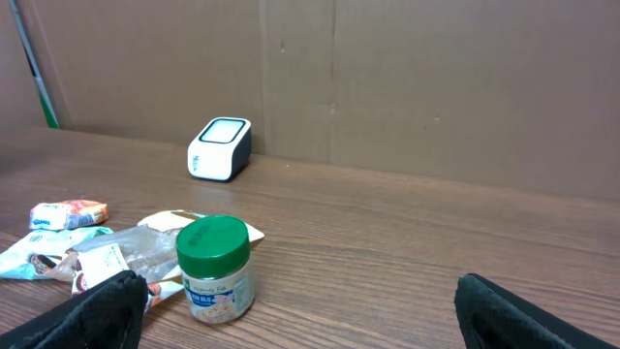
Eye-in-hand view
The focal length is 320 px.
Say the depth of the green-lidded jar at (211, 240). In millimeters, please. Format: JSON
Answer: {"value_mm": 285}
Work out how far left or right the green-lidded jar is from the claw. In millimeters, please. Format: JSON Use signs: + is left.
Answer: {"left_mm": 88}
